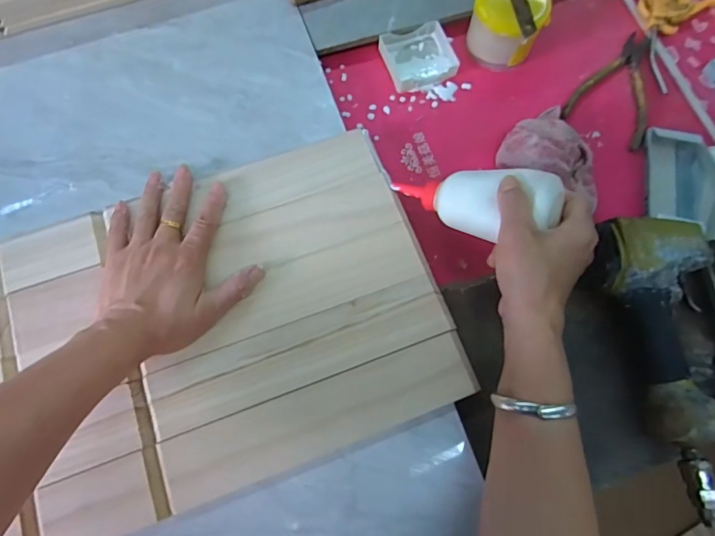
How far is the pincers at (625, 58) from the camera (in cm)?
51.0
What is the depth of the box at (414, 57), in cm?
52.9
